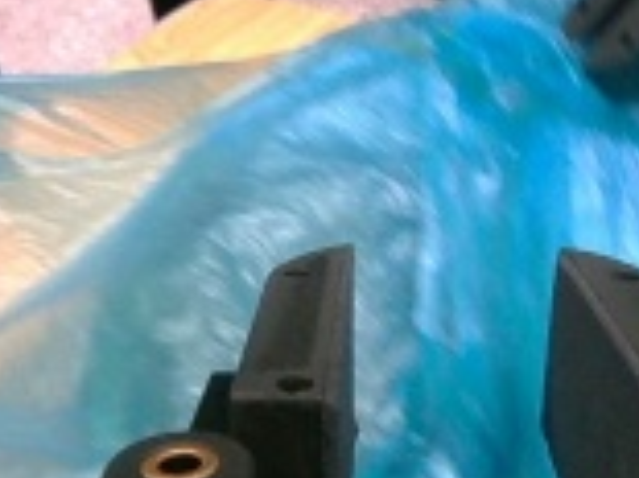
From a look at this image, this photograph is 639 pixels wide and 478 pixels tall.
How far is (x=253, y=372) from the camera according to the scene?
0.260 ft

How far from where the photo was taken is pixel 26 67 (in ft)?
6.157

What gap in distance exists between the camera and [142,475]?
70 millimetres

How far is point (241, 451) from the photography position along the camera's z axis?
2.83 inches

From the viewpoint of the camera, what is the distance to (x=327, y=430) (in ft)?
0.245

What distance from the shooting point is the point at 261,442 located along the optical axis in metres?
0.075

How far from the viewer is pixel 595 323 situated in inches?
3.48

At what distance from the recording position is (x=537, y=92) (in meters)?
0.205
